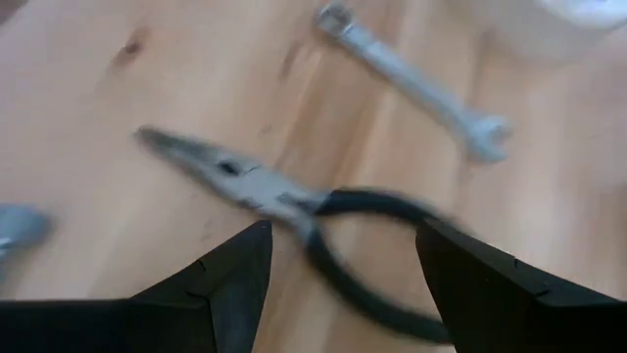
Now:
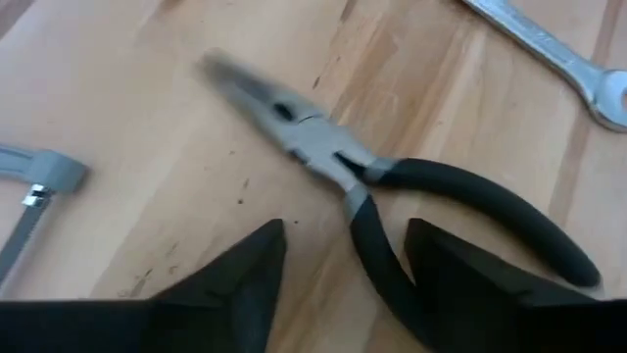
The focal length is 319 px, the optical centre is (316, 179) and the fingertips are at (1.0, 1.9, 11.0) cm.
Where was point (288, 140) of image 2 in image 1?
[237, 192]
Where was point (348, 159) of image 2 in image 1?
[291, 198]
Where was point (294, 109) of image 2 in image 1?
[236, 165]
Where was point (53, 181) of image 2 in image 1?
[17, 233]
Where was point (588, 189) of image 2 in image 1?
[474, 204]
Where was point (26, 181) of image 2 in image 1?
out of view
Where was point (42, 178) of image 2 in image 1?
[6, 231]
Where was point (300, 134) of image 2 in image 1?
[247, 185]
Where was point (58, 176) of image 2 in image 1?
[22, 228]
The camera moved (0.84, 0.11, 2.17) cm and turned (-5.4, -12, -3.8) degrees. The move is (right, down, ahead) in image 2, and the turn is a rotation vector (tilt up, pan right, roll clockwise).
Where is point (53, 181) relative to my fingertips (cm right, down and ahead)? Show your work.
Match in image 1: (17, 233)
Lens distortion: small
Without the rotation = (17, 233) rotated by (5.4, 12, 3.8) degrees = (123, 182)
Shift in x = 123 - 53 = 70 px
Pixels from centre = 123 - 316 = -193 px
Depth = (focal length * move right - pixels from centre * move ahead) / shift = (319 * 0.84 - (-193) * 2.17) / 70 = (267.96 - (-418.81)) / 70 = 686.77 / 70 = 9.8 cm
Right of the camera = (x - centre x) * depth / focal length = (53 - 316) * 9.8 / 319 = -8.1 cm
Down from the camera = (y - centre y) * depth / focal length = (181 - 179) * 9.8 / 319 = 0.1 cm
Offset = (right, down, depth) - fingertips = (-8.1, 0.1, 9.8) - (1.0, 1.9, 11.0) = (-9.1, -1.8, -1.2) cm
If I closed now, would that point be between the fingertips? no
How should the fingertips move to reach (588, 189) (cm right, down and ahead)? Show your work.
Match in image 1: (474, 204)
Lens distortion: small, but the parallax is too slight for a reliable depth
Depth by eye ≈ 11.1 cm
Right of the camera = (x - centre x) * depth / focal length = (588 - 316) * 11.1 / 319 = 9.5 cm
Down from the camera = (y - centre y) * depth / focal length = (189 - 179) * 11.1 / 319 = 0.3 cm
Offset = (right, down, depth) - fingertips = (9.5, 0.3, 11.1) - (1.0, 1.9, 11.0) = (8.5, -1.6, 0.1) cm
If I closed now, would that point be between the fingertips? no
